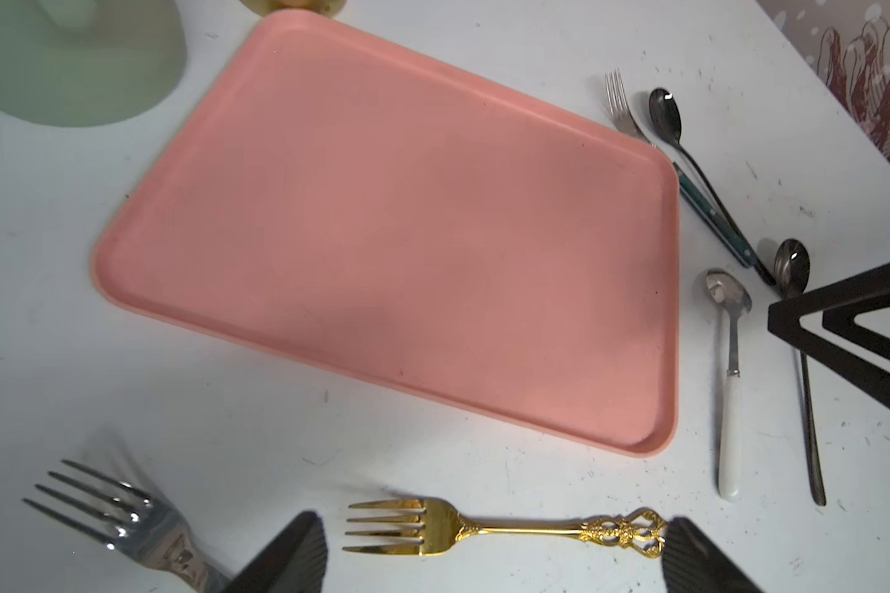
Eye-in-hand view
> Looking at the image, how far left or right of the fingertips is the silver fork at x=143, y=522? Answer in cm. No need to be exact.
18 to the left
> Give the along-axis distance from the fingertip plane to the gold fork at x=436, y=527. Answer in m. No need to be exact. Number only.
0.10
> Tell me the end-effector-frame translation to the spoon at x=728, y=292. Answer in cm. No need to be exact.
20 to the right, 8 down, 27 forward
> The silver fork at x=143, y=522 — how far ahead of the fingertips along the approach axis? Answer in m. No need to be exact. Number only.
0.08
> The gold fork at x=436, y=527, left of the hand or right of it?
left
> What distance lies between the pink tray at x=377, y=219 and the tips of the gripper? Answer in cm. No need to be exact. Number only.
25
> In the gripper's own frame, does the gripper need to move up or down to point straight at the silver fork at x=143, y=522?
down
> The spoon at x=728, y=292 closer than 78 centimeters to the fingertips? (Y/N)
Y
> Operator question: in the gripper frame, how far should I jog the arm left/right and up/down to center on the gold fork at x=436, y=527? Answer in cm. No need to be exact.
4 to the left, 13 down
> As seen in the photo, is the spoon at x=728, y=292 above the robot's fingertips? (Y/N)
Y
